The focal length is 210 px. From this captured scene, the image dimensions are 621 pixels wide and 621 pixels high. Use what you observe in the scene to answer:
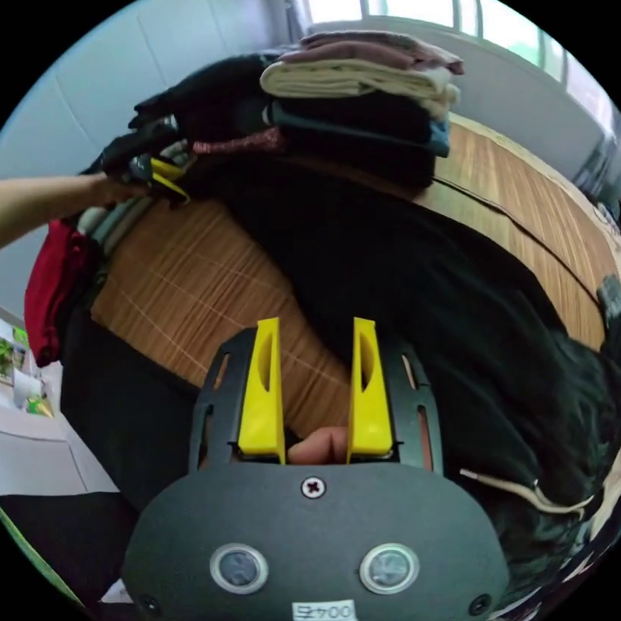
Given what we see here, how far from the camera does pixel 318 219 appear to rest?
292 mm

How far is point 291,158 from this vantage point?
39.6 centimetres

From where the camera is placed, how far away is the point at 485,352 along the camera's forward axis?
0.179 m

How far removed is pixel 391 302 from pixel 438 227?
0.160m

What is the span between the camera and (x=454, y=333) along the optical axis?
0.648ft

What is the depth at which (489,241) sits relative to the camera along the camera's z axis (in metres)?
0.242

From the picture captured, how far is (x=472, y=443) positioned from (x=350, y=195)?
382mm

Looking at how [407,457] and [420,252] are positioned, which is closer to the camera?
[407,457]

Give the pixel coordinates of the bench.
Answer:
(183, 281)

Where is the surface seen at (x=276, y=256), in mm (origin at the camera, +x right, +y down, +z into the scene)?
(-48, -76, 283)

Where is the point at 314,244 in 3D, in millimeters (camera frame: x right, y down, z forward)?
(5, -91, 278)

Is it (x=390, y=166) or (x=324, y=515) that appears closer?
(x=324, y=515)

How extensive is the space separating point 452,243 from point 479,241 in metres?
0.052

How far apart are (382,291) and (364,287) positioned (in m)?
0.022

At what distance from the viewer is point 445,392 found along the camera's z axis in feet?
0.578

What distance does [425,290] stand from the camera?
22.7 cm

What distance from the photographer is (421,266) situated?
239 millimetres

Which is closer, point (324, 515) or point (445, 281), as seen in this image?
point (324, 515)
